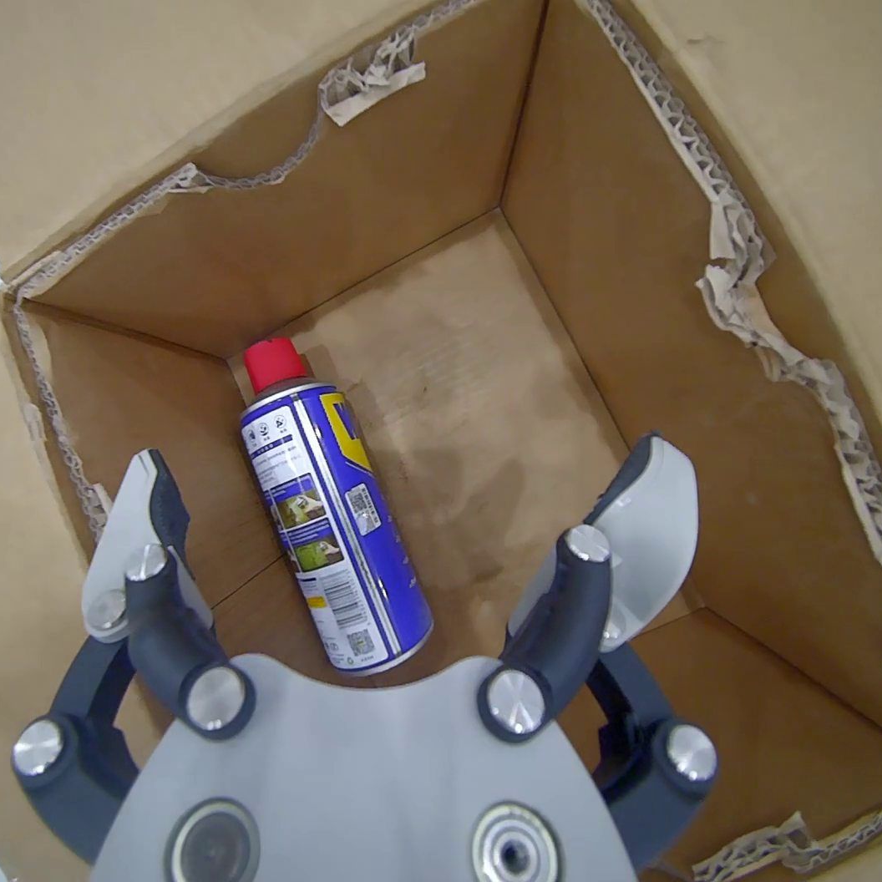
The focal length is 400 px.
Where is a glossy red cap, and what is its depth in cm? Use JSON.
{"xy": [272, 365], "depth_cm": 23.5}
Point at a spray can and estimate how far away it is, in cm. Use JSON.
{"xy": [335, 517], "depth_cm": 21.1}
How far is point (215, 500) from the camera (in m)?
0.208
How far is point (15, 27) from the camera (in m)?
0.114
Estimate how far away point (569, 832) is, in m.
0.046
